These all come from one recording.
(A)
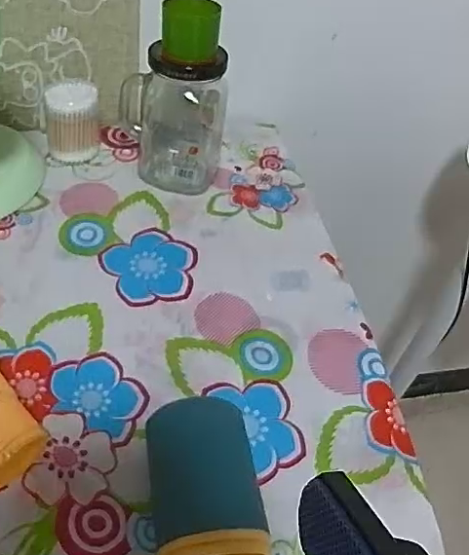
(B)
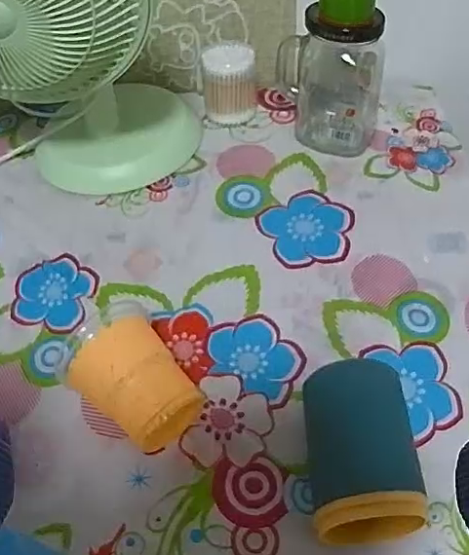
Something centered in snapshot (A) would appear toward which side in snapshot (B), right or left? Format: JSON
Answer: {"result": "right"}
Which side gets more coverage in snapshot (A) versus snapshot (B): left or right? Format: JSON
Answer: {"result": "right"}
